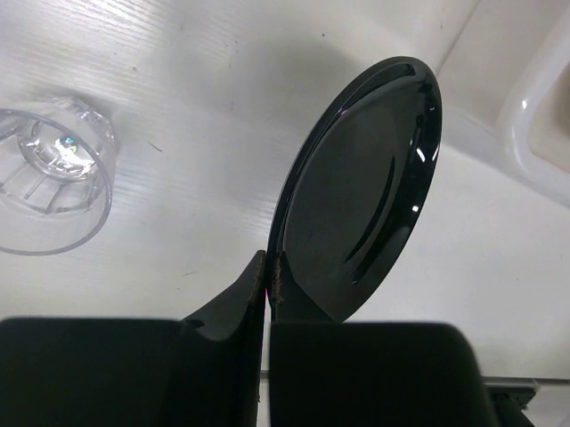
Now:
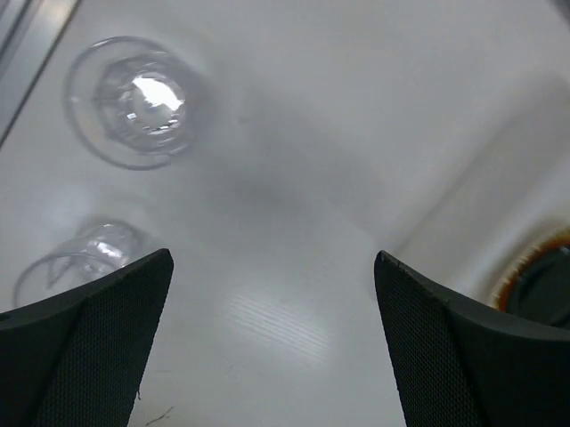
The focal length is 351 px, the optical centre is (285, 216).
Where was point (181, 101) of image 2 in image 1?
out of view
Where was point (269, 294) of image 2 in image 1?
[285, 150]
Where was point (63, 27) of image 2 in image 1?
out of view
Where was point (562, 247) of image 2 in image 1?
out of view
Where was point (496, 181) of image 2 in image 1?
out of view
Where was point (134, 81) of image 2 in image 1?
out of view
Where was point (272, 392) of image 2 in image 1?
hidden
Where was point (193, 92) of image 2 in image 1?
out of view
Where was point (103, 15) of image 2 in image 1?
out of view
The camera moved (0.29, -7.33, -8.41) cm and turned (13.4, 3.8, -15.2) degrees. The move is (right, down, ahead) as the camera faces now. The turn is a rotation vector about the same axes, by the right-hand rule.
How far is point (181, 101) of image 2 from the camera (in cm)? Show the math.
Same point in image 1: out of view, so can't triangulate
Depth ≈ 30.6 cm
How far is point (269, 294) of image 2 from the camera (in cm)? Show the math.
Same point in image 1: (285, 150)
Lens distortion: small
With the camera's turn undone = (285, 150) rotated by (-13.4, -3.8, 15.2) degrees = (268, 231)
Disparity in y = 231 − 294 = -63 px
Pixels from centre = 231 − 216 = 15 px
Depth = (focal length × move down − pixels from centre × move ahead) ÷ disparity = (351 × (-7.33) − 15 × (-8.41)) ÷ (-63) = (-2572.83 − (-126.15)) ÷ (-63) = -2446.68 ÷ (-63) = 38.8 cm
